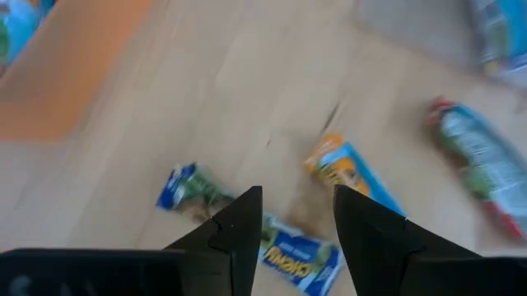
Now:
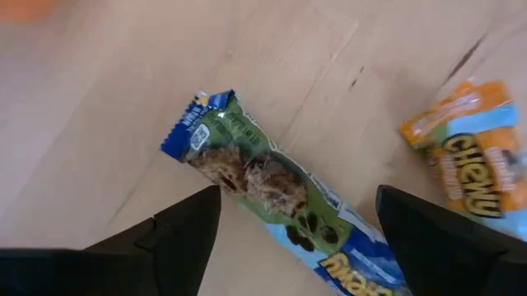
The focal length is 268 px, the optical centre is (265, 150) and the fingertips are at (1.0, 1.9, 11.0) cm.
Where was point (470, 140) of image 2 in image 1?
[332, 166]
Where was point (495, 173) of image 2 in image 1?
[345, 183]
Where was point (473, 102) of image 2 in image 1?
[330, 145]
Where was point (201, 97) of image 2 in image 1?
[177, 168]
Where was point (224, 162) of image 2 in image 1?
[196, 205]
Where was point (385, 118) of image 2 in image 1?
[291, 159]
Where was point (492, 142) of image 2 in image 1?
[340, 166]
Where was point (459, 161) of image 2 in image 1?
[330, 179]
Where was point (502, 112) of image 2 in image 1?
[341, 149]
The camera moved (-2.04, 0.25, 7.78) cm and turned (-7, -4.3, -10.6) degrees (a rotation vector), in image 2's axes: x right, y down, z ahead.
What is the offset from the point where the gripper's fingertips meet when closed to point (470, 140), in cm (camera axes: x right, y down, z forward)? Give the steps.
Match in image 1: (332, 166)
Lens distortion: small
Without the rotation = (332, 166) rotated by (7, 4.3, 10.6) degrees = (352, 148)
Disparity in x = 352 - 470 = -118 px
Pixels from centre = 352 - 265 = 87 px
Depth = (focal length · move right - pixels from centre · move ahead) / disparity = (268 · (-2.04) - 87 · 7.78) / (-118) = (-546.72 - 676.86) / (-118) = -1223.58 / (-118) = 10.4 cm
Right of the camera = (x - centre x) · depth / focal length = (470 - 265) · 10.4 / 268 = 8.0 cm
Down from the camera = (y - centre y) · depth / focal length = (140 - 150) · 10.4 / 268 = -0.4 cm
From the fingertips = (right, down, depth) - fingertips = (8.0, -0.4, 10.4) - (1.0, 1.9, 11.0) = (7.0, -2.3, -0.6) cm
Between the fingers? no
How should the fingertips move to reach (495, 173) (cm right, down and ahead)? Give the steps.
Match in image 1: (345, 183)
Lens distortion: small
Without the rotation = (345, 183) rotated by (7, 4.3, 10.6) degrees = (362, 167)
Disparity in x = 362 - 495 = -133 px
Pixels from centre = 362 - 265 = 97 px
Depth = (focal length · move right - pixels from centre · move ahead) / disparity = (268 · (-2.04) - 97 · 7.78) / (-133) = (-546.72 - 754.66) / (-133) = -1301.38 / (-133) = 9.8 cm
Right of the camera = (x - centre x) · depth / focal length = (495 - 265) · 9.8 / 268 = 8.4 cm
Down from the camera = (y - centre y) · depth / focal length = (173 - 150) · 9.8 / 268 = 0.8 cm
From the fingertips = (right, down, depth) - fingertips = (8.4, 0.8, 9.8) - (1.0, 1.9, 11.0) = (7.4, -1.1, -1.2) cm
Between the fingers? no
